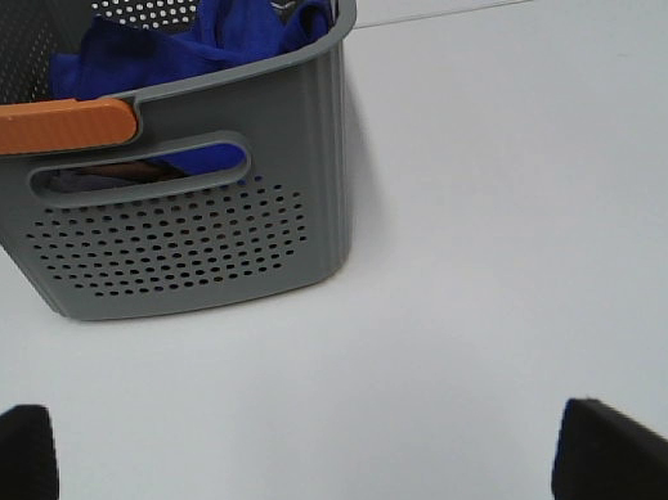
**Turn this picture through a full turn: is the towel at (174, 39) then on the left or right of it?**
left

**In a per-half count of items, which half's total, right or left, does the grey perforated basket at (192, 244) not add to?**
right

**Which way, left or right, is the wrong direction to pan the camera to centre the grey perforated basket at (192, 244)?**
right

